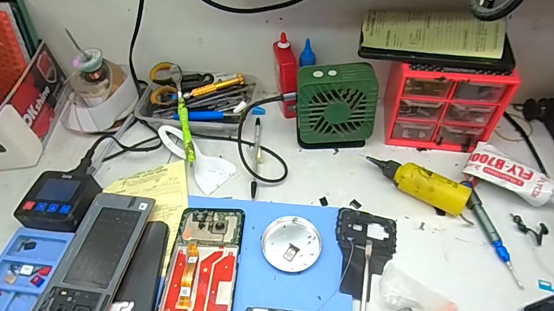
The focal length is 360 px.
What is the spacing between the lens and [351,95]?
1.439 feet

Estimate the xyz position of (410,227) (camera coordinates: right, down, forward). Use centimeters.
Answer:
(15.4, 8.4, 41.8)

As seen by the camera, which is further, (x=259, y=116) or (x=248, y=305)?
(x=259, y=116)

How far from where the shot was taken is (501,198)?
1.430ft

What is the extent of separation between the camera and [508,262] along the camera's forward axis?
1.254 feet

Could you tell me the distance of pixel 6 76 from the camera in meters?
0.50

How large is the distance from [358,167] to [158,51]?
1.144ft

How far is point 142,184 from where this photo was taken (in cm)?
46.4

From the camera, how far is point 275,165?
483 millimetres

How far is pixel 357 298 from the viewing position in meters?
0.36

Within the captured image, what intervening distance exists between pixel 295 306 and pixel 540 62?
0.47 meters

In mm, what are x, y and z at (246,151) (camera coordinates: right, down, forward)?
(-42, -6, 494)

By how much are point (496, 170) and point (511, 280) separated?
0.13 meters

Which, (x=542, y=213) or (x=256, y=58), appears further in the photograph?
(x=256, y=58)

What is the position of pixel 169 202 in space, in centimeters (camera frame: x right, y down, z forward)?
(-13.2, 5.8, 44.6)

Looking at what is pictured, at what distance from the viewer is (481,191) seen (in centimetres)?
44.2

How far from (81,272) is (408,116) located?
428 mm

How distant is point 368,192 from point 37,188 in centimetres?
40.1

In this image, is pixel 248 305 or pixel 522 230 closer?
pixel 248 305

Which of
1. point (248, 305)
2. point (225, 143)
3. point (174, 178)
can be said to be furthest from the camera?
point (225, 143)

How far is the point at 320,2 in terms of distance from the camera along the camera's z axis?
0.47 meters

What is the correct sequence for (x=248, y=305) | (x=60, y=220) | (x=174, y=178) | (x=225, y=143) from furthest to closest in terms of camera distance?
(x=225, y=143) → (x=174, y=178) → (x=60, y=220) → (x=248, y=305)
